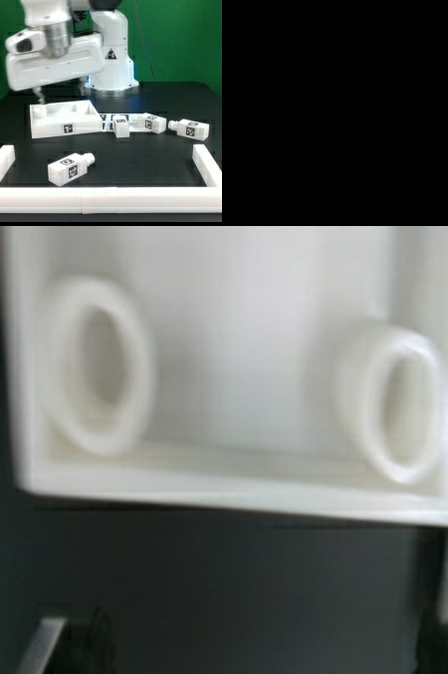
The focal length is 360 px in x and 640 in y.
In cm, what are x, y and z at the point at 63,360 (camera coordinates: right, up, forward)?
(-6.4, 2.0, 14.8)

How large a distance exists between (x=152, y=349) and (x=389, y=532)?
0.414 ft

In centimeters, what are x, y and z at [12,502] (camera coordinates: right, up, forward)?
(-9.3, -1.3, 16.4)

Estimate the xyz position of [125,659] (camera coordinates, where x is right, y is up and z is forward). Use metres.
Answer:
(-0.048, -0.057, 0.179)

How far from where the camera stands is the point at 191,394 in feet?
0.536

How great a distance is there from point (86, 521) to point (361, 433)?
0.126 meters

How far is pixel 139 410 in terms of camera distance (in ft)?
0.483

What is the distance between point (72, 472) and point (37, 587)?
0.136 ft

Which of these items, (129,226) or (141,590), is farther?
(141,590)

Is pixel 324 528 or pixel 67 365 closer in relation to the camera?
pixel 67 365

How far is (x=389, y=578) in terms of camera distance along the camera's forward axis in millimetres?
184

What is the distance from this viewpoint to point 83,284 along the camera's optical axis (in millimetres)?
141

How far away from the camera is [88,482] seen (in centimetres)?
15.4

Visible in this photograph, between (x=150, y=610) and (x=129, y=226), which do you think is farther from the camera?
(x=150, y=610)

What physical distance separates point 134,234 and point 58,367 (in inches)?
1.71

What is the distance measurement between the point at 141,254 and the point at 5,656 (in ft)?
0.401

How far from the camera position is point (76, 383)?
153 mm

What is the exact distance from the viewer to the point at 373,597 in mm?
184

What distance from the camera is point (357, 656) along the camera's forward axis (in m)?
0.188

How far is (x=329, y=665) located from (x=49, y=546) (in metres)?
0.141

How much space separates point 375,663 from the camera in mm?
189
